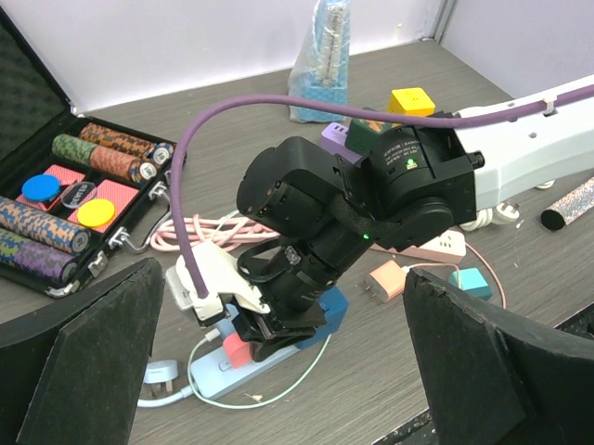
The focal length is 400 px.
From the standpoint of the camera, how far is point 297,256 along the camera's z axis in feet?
1.065

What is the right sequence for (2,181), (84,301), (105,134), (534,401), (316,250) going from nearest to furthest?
(534,401), (84,301), (316,250), (2,181), (105,134)

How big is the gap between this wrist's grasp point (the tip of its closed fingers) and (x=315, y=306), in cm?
24.1

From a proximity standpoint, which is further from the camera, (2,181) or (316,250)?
(2,181)

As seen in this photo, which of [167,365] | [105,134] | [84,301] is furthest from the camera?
[105,134]

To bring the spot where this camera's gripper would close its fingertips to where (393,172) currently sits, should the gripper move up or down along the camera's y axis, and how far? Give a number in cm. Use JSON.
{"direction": "up", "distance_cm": 5.3}

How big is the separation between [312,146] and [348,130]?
15.37 inches

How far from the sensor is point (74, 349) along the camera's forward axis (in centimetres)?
8.6

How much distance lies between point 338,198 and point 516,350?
0.211m

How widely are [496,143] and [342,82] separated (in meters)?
0.514

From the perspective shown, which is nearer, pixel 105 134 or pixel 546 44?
pixel 105 134

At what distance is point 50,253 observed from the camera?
489 mm

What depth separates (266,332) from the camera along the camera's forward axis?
325 mm

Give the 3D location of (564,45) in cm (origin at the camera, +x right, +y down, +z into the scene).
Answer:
(54.6, -36.1, 81.7)

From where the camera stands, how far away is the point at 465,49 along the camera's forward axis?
102.3 centimetres

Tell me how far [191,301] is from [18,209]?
0.386 meters

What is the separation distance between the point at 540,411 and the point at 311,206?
0.735ft

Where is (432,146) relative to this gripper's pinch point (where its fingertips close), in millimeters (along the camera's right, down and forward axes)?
(98, -71, 129)

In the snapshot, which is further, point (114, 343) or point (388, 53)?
point (388, 53)

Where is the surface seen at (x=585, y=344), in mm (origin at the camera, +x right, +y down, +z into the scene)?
(55, 23, 76)

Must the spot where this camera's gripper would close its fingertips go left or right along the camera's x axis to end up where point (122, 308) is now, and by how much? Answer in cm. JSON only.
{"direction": "left", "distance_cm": 4.4}

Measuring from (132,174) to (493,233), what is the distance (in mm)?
570

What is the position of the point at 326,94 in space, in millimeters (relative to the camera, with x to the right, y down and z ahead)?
(53, -236, 736)

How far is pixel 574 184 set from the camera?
0.730 m

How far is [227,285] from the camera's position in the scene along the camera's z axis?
0.973ft

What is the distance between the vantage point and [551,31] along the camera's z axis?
0.831m

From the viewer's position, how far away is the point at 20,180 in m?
0.591
